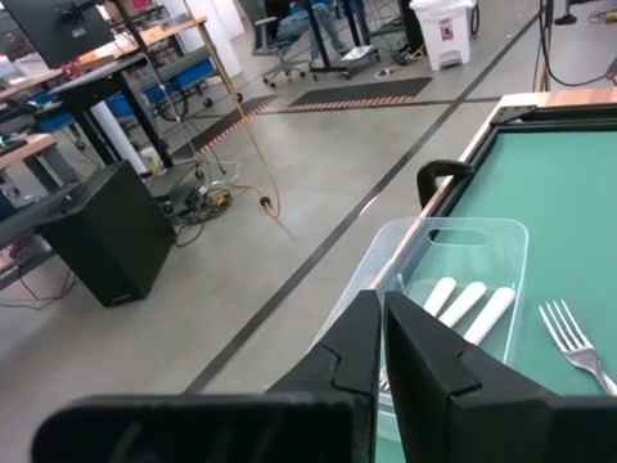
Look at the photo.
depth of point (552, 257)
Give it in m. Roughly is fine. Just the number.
0.4
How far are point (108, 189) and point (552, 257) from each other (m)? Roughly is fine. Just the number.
2.2
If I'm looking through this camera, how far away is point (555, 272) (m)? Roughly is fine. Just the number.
0.4
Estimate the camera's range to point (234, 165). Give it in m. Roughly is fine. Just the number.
3.4
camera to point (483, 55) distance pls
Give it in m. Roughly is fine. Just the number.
3.5
